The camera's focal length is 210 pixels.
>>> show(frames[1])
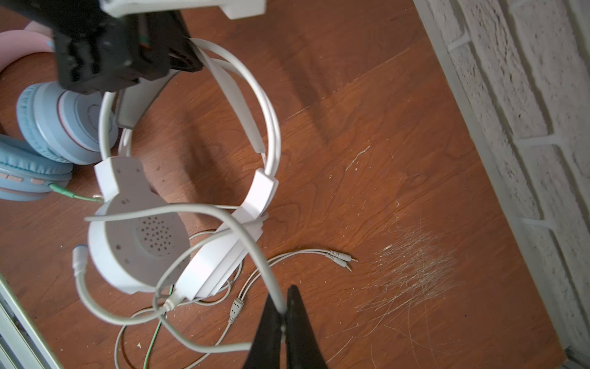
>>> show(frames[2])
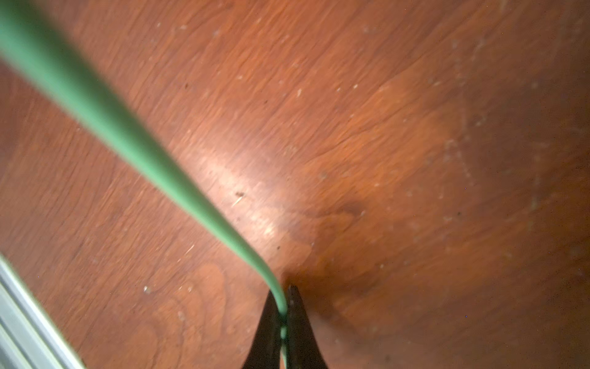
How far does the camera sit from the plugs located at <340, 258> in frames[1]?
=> 32.0 centimeters
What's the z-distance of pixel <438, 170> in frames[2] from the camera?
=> 8.0 centimeters
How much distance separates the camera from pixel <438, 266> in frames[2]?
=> 8.4 centimeters
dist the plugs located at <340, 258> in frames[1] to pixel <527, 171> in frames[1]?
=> 32.5 centimeters
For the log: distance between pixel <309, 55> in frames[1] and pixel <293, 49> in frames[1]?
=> 2.5 centimeters
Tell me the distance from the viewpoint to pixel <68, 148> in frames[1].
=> 22.8 centimeters
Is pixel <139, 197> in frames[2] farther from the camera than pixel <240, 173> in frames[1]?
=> nope
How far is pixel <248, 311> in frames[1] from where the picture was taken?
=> 31.8 centimeters
